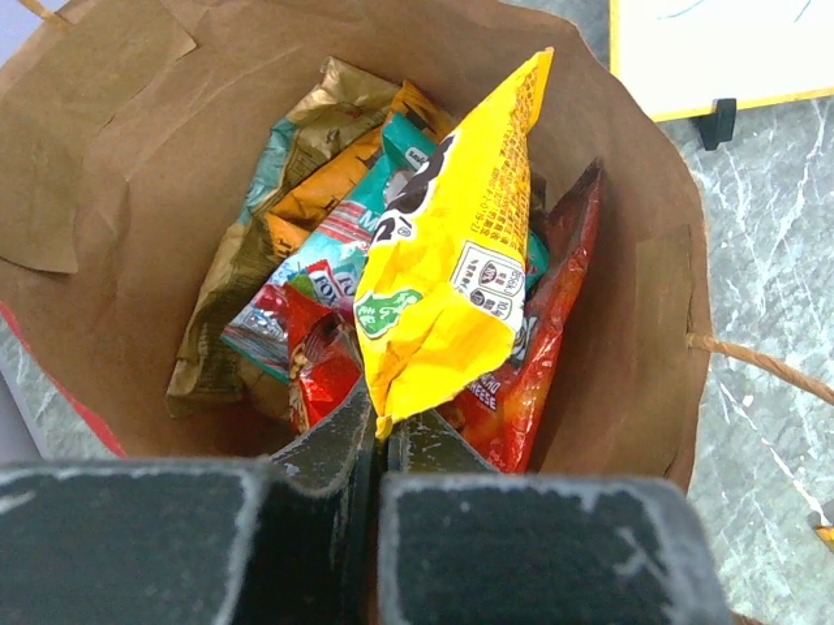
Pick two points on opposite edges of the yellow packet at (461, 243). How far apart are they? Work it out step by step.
Actual size ~ 3.5 cm
Edge pixels: (375, 233), (526, 251)
Size in pixels = sqrt((526 - 375)**2 + (251 - 233)**2) = 152 px
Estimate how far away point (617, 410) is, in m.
0.214
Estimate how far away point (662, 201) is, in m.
0.187
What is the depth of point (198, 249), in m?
0.318
